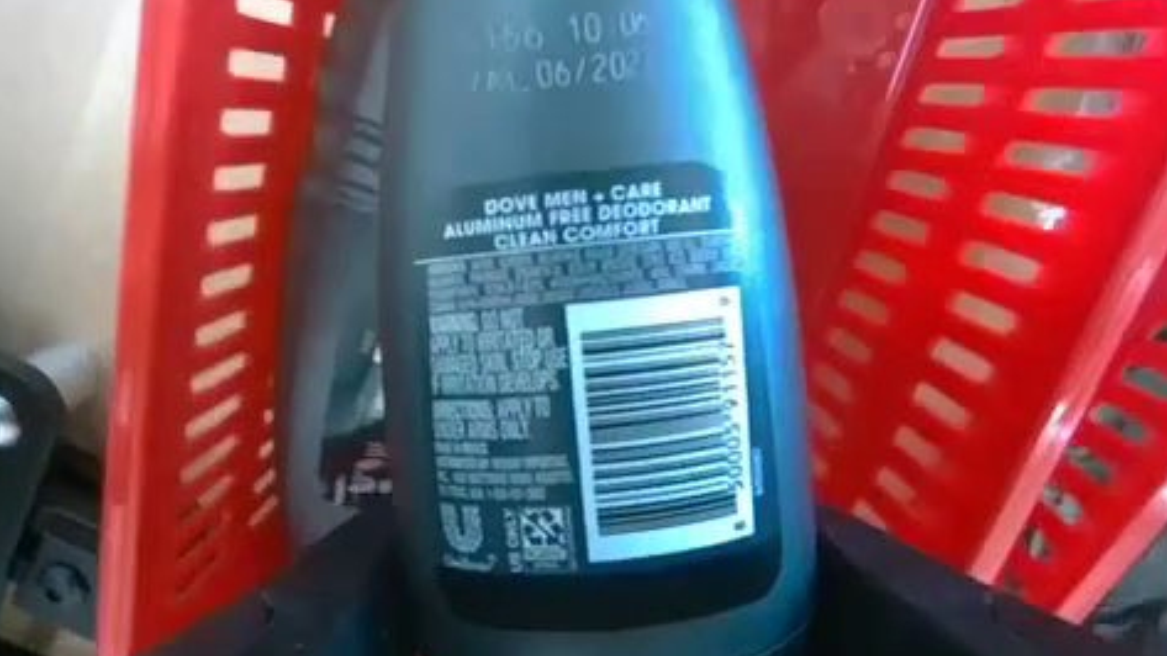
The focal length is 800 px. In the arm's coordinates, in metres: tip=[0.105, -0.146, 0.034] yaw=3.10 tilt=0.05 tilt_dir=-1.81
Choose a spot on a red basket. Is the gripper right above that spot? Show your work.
Red basket: at (1005, 72)
Where the gripper would land: (609, 524)
Gap right in the image ≈ 0.057 m
Gap up in the image ≈ 0.059 m
Image right, in the arm's axes = (cos(yaw), sin(yaw)) = (cos(3.10), sin(3.10)) = (-0.999, 0.042)
Image up, in the arm's axes = (-sin(yaw), cos(yaw)) = (-0.042, -0.999)
Move = gap right × image right + gap up × image up = 0.057 × (-0.999, 0.042) + 0.059 × (-0.042, -0.999) = (-0.059, -0.057) m
New position = tip + move = (0.105, -0.146) + (-0.059, -0.057) = (0.046, -0.203) m
Length of the move = √((-0.059)² + (-0.057)²) = 0.082 m
Lined up (within 0.02 m)? 0.082 ≥ 0.02, so no
